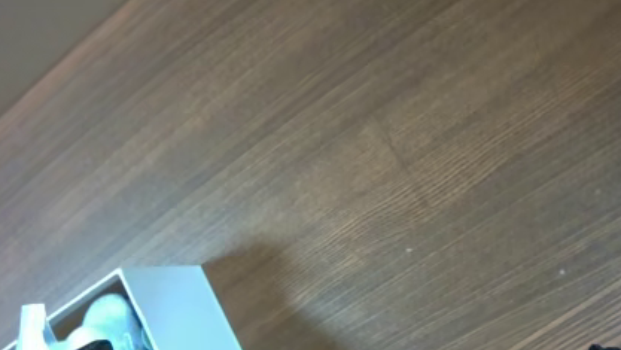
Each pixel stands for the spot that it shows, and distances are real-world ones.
Q1. What is the distance between the spot at pixel (218, 45) and the spot at pixel (386, 277), measured point to point?
A1. 285 millimeters

Q2. What is the distance between the spot at pixel (460, 107) and the spot at pixel (113, 246), measured point to point?
A2. 366 millimeters

Q3. What is the distance between the spot at pixel (487, 82) and the spot at pixel (453, 325), measured point to point?
A3. 203 millimeters

Q4. I'd like the distance from the camera to the spot at pixel (386, 277).
A4. 401 millimeters

Q5. Is the spot at pixel (460, 107) located more distant from the camera compared to the spot at pixel (113, 246)?
A5. No

Q6. Estimate the camera's range to the spot at pixel (572, 12).
A6. 378 millimeters

Q7. Is the distance from the camera to the spot at pixel (218, 45) greater than the distance to the spot at pixel (453, 325)?
A7. Yes

